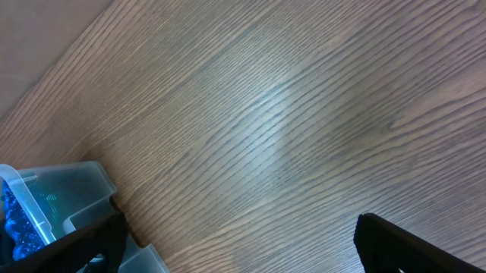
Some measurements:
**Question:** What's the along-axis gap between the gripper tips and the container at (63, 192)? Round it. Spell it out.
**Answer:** twenty centimetres

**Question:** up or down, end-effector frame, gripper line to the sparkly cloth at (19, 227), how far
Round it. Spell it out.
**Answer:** down: sixteen centimetres

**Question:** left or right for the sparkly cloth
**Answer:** left

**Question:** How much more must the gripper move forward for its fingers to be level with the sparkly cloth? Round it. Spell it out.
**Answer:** fifteen centimetres

